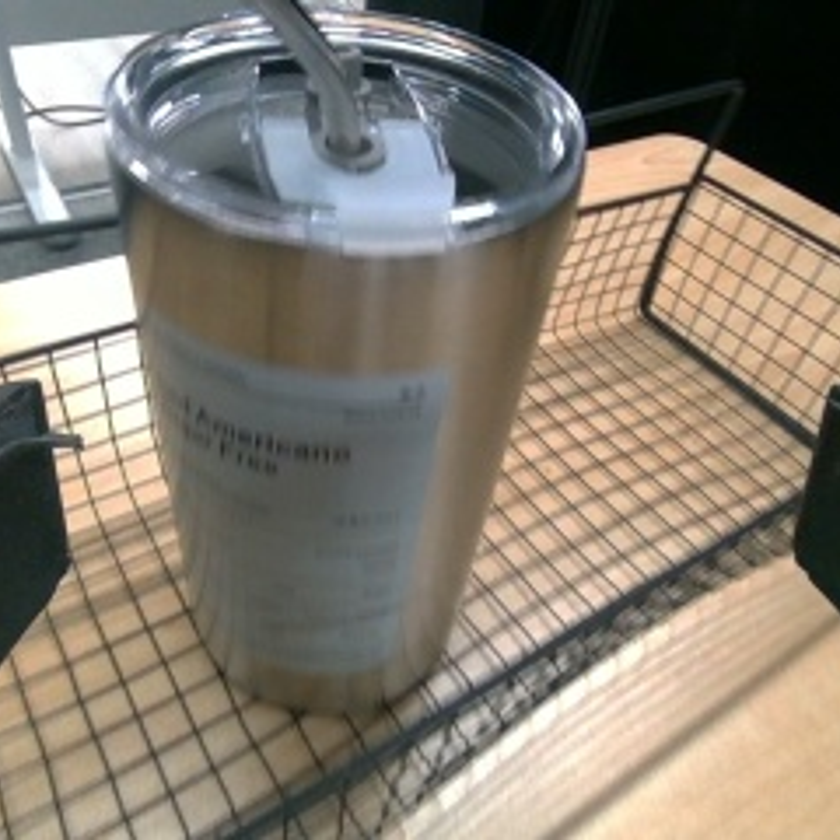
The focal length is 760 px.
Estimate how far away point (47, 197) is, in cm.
153.9
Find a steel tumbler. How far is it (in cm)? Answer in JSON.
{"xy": [341, 369], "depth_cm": 13.0}
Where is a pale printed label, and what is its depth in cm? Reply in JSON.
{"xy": [295, 509], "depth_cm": 15.6}
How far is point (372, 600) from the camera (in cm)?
18.1
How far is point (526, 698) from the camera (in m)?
0.233
